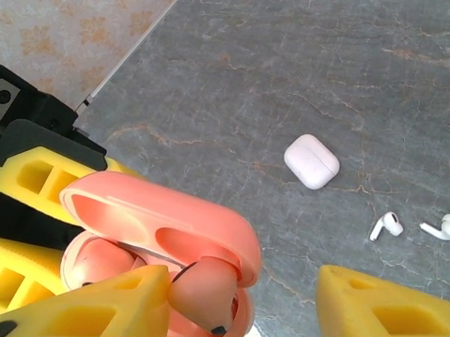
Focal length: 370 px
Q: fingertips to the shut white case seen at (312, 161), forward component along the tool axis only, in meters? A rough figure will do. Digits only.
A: 0.27
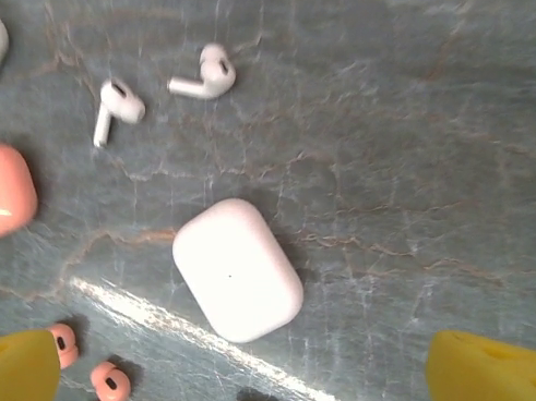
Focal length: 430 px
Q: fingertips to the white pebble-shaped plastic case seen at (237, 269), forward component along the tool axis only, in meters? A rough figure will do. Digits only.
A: 0.08
